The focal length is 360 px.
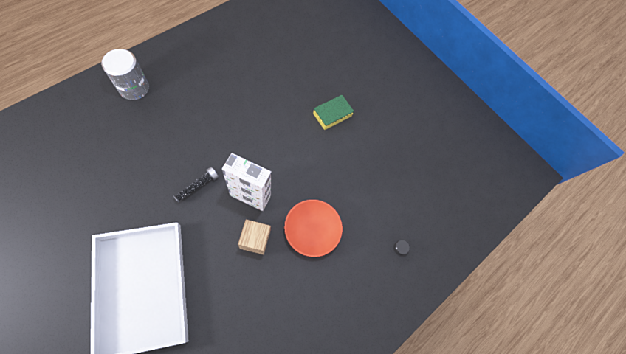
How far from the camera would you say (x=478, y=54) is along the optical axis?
38.23 inches

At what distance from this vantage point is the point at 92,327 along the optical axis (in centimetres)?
69.5

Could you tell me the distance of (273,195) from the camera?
86.6 cm

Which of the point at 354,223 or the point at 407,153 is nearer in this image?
the point at 354,223

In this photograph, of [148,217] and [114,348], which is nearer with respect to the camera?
[114,348]

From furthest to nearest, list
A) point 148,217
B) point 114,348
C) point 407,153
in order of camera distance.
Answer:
1. point 407,153
2. point 148,217
3. point 114,348

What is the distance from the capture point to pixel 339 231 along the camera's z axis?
32.58 inches

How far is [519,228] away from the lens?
1.924 meters

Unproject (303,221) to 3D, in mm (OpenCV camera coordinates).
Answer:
(-24, 106, 848)

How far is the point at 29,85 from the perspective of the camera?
187.5cm

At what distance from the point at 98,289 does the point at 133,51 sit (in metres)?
0.618

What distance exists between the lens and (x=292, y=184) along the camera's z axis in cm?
88.2

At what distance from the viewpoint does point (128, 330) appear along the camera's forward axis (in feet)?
2.379

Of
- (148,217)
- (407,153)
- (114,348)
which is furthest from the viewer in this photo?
(407,153)

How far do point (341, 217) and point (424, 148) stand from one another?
0.306 meters

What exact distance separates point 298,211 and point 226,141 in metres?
0.257

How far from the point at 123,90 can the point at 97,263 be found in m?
0.411

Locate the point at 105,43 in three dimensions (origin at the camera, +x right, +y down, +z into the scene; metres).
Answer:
(-1.181, -0.761, 2.023)

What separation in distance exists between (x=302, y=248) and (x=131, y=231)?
0.374 meters

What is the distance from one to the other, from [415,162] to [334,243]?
12.61 inches

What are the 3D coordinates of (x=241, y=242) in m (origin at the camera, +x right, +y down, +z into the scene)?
(-0.154, 0.140, 0.762)

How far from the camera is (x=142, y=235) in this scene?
794mm
